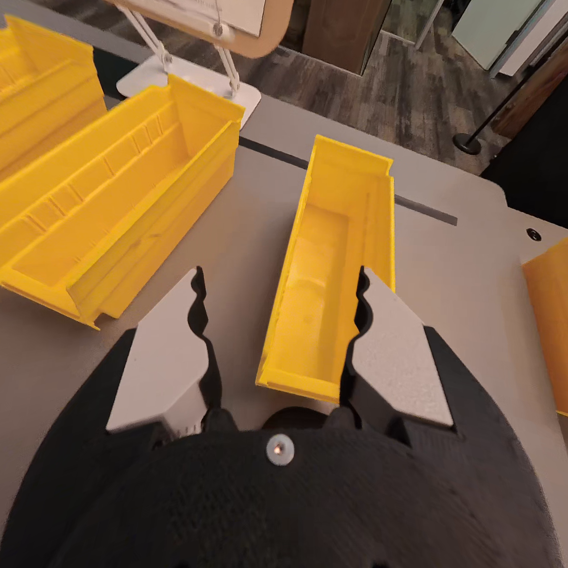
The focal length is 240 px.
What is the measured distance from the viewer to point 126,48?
0.470 m

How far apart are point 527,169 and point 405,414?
845 millimetres

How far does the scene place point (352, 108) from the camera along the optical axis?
1.928 metres

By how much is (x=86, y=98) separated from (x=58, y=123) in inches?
2.08

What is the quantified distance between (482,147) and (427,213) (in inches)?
93.87

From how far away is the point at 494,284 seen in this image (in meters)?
0.392

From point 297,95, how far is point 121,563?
236.6 centimetres

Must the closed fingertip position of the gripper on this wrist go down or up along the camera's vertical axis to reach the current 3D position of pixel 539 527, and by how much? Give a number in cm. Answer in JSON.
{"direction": "down", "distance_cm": 5.7}

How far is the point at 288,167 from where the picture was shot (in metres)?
0.415

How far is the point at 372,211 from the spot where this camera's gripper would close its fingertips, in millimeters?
216

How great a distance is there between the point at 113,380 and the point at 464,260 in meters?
0.490

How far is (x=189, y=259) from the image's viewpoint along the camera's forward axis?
30.5 cm

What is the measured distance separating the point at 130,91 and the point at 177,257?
0.348 metres

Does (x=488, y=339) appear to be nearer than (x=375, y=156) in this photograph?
No

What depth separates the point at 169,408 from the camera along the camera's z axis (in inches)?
2.43

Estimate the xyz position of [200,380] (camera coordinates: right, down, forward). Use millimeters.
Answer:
(-24, 28, 68)

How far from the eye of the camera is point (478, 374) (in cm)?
31.5

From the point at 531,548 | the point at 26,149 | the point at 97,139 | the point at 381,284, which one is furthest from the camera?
the point at 26,149

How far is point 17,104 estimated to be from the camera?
0.798ft

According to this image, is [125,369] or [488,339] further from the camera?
[488,339]

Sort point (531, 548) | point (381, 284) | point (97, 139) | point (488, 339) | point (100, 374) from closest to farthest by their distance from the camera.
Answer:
point (531, 548) < point (100, 374) < point (381, 284) < point (97, 139) < point (488, 339)

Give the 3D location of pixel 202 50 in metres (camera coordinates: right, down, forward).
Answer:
(-0.643, -1.847, 1.887)

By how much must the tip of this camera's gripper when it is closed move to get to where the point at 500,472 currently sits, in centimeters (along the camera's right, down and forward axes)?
(4.7, 5.3, -10.3)

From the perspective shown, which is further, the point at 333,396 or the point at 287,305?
the point at 287,305

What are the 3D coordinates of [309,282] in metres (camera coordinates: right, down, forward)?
(0.035, -0.002, 0.324)

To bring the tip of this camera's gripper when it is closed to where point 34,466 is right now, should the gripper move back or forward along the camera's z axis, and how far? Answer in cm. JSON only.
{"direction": "back", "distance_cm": 10.2}

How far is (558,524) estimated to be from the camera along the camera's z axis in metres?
0.258
